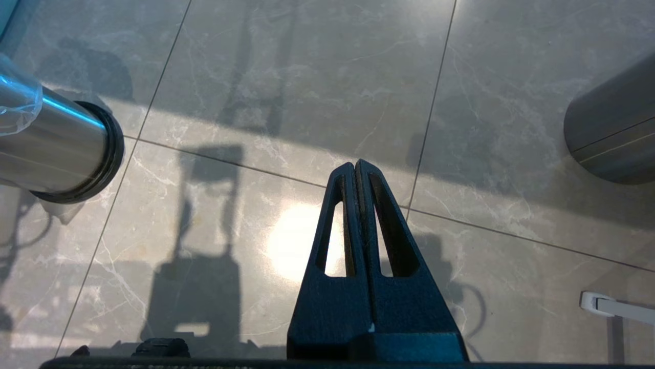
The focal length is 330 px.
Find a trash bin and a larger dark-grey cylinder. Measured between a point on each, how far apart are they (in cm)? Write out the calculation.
Trash bin: at (56, 148), depth ≈ 56.6 cm
Larger dark-grey cylinder: at (613, 127), depth ≈ 55.7 cm
Gap across the image ≈ 96.7 cm
Depth gap = 56.6 - 55.7 = 0.9 cm
Straight-line distance = √(gap across the image² + depth gap²) = √(96.7² + 0.9²) = 96.7 cm
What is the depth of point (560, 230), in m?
0.628
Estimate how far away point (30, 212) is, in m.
0.691
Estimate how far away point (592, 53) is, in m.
0.687
